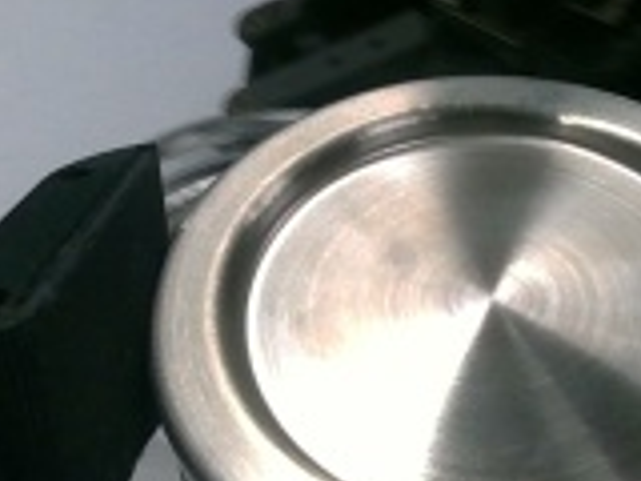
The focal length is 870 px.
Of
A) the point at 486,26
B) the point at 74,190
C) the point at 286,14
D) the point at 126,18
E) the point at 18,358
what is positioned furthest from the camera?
the point at 126,18

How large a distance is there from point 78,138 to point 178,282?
13.80 inches

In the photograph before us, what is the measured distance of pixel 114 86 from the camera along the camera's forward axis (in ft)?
1.482

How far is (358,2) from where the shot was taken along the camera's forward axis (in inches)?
8.01

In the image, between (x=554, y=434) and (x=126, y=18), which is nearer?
(x=554, y=434)

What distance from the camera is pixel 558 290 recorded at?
0.087 meters

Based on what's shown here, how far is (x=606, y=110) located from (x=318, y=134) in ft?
0.111

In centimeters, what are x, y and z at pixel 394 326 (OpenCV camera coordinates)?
(0.8, 0.9, 8.7)

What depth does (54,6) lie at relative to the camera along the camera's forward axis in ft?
1.655

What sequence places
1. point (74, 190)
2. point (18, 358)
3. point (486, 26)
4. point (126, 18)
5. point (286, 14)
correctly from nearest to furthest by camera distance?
point (18, 358) → point (74, 190) → point (486, 26) → point (286, 14) → point (126, 18)

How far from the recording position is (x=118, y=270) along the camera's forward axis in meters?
0.090

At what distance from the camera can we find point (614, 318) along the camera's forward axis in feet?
0.275

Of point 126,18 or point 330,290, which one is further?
point 126,18

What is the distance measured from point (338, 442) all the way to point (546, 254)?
1.17 inches

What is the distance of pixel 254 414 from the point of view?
8.1cm

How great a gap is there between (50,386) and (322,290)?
2.8 cm

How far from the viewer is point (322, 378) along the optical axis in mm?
84

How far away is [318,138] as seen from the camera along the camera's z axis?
102 mm

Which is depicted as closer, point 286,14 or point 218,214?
point 218,214

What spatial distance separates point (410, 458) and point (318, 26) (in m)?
0.147

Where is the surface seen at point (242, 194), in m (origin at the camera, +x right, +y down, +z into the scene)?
(-0.008, -0.005, 0.097)

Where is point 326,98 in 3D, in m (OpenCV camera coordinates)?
(0.002, -0.030, 0.190)

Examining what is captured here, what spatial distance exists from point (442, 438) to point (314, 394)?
0.013 metres
